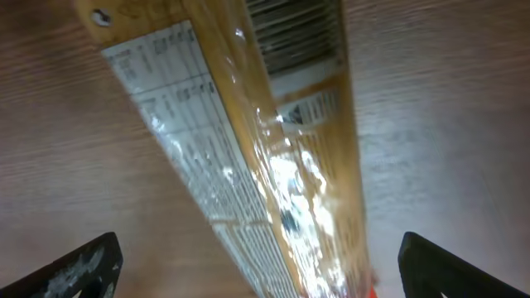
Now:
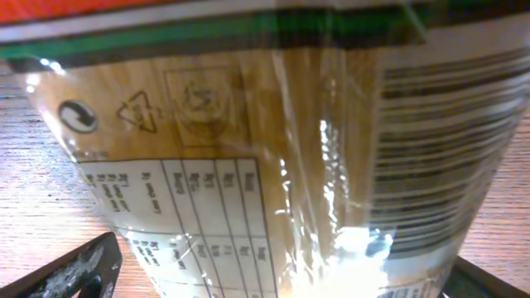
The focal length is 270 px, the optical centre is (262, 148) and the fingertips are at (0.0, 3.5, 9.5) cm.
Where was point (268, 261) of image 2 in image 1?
[216, 92]
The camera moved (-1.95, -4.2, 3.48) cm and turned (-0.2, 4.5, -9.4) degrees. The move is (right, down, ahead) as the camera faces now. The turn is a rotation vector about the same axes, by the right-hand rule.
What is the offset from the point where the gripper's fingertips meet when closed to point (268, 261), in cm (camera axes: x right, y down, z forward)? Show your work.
In image 1: (216, 92)
Lens distortion: small
Corrected for the turn = (216, 92) rotated by (0.2, -4.5, 9.4) degrees = (204, 82)
Disparity in y = 82 - 261 = -179 px
Pixels from centre = 82 - 148 = -66 px
Depth = (focal length · move down - pixels from centre · move ahead) / disparity = (270 · (-4.2) - (-66) · 3.48) / (-179) = (-1134 - (-229.68)) / (-179) = -904.32 / (-179) = 5.1 cm
Right of the camera = (x - centre x) · depth / focal length = (268 - 262) · 5.1 / 270 = 0.1 cm
Down from the camera = (y - centre y) · depth / focal length = (261 - 148) · 5.1 / 270 = 2.1 cm
From the fingertips = (right, down, depth) - fingertips = (0.1, 2.1, 5.1) - (0.0, 3.5, 9.5) = (0.1, -1.4, -4.4) cm
Between the fingers? no
